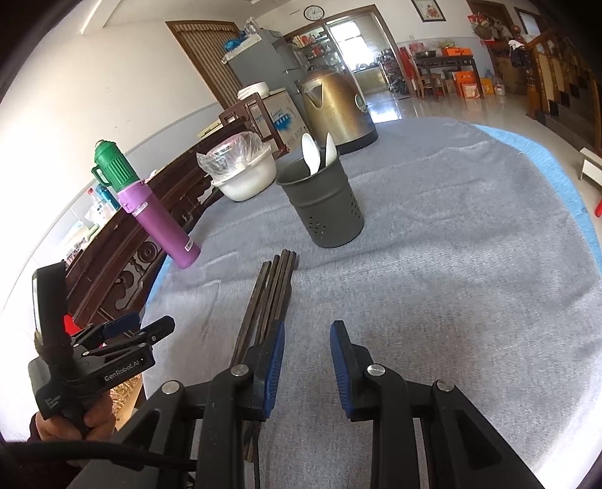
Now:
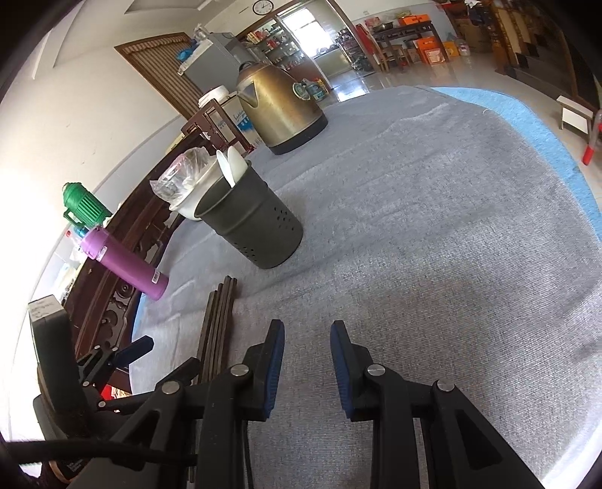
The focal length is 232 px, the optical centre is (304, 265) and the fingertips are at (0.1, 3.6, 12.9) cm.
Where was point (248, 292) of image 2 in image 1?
[306, 265]
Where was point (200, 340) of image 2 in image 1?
[250, 304]
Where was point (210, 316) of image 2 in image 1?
[264, 282]
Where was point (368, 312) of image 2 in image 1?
[427, 288]
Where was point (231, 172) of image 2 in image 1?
[318, 156]
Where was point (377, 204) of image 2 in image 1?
[430, 211]
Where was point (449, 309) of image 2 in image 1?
[488, 291]
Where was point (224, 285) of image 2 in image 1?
[282, 257]
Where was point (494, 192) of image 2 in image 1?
[520, 216]
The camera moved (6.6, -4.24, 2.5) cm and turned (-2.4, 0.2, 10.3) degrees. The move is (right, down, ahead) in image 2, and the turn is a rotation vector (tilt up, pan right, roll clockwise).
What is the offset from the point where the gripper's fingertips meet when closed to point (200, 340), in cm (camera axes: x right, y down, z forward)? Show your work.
Same point in image 1: (250, 304)
Lens distortion: too large to triangulate
Depth ≈ 24.8 cm
Right of the camera ≈ -12.4 cm
Down from the camera ≈ 9.1 cm
Offset = (right, down, depth) − fingertips = (-12.4, 9.1, 24.8) − (0.1, 3.6, 12.9) = (-12.5, 5.5, 11.9) cm
Between the fingers? no
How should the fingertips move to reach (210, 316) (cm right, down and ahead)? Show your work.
Same point in image 1: (264, 282)
Lens distortion: too large to triangulate
Depth ≈ 26.2 cm
Right of the camera ≈ -11.4 cm
Down from the camera ≈ 6.2 cm
Offset = (right, down, depth) − fingertips = (-11.4, 6.2, 26.2) − (0.1, 3.6, 12.9) = (-11.5, 2.6, 13.3) cm
Between the fingers? no
